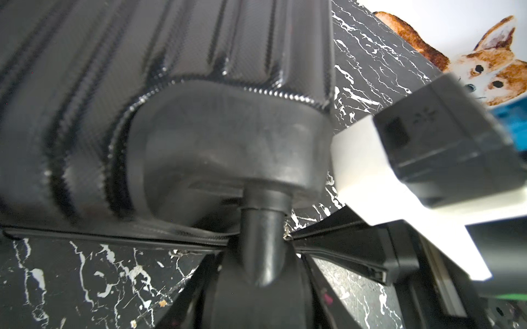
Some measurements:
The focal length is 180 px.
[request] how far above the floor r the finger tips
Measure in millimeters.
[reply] 159
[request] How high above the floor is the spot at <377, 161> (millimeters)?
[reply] 217
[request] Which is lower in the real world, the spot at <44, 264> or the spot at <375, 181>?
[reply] spot at <44, 264>
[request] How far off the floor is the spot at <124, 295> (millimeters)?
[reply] 0
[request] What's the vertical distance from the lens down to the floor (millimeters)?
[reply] 265
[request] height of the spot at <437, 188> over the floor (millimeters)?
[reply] 216
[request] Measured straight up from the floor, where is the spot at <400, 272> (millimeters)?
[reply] 155
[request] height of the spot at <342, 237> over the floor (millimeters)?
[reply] 141
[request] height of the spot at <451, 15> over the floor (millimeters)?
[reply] 43
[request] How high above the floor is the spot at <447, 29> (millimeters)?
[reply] 22
